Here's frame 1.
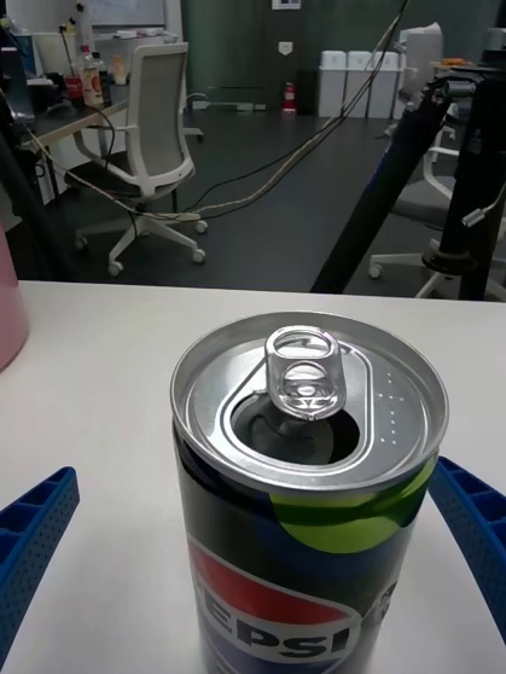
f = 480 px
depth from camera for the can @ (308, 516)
0.07 m.

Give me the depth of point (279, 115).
6.05 m.

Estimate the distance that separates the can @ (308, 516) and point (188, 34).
7.09 m.

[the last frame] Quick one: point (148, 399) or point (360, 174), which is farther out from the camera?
Point (360, 174).

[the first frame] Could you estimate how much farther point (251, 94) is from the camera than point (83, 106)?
4.45 m.

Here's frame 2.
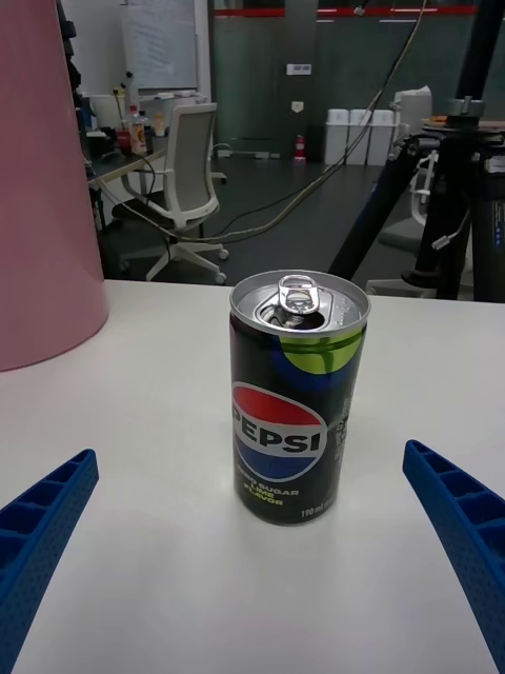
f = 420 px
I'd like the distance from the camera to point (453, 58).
5.44 m.

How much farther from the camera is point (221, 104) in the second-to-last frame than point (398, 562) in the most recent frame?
6.18 m.

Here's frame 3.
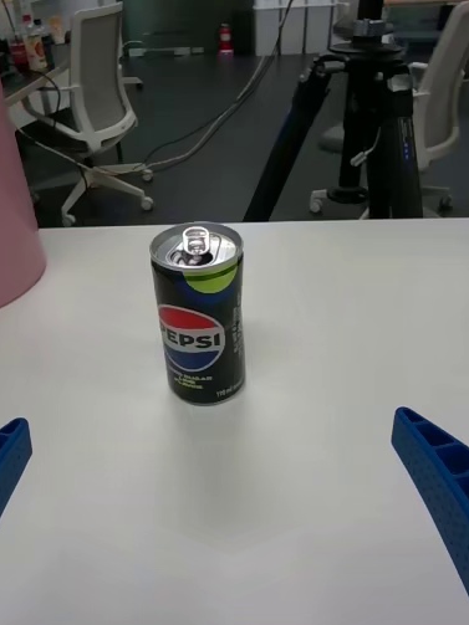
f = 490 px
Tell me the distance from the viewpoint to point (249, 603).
0.22 m.

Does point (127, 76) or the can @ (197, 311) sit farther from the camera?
Point (127, 76).

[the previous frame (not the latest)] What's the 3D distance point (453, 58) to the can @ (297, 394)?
7.04 m.

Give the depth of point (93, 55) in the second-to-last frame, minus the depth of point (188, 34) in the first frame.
-3.15 m.

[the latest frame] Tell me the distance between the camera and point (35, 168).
2.95 m.

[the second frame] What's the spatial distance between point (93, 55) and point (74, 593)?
3.51 m.

